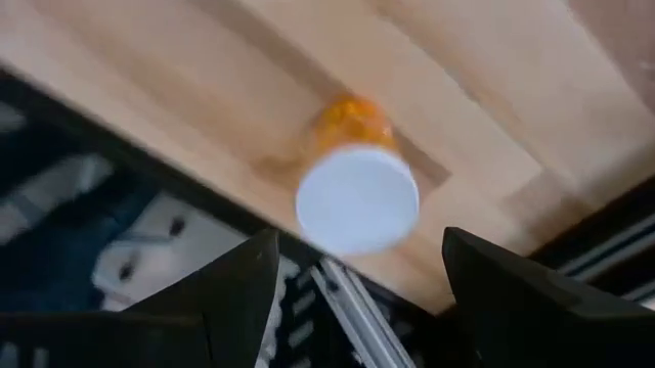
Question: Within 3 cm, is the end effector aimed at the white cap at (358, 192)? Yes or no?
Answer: yes

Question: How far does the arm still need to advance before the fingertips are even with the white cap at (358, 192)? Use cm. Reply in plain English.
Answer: I'd say 1.4 cm.

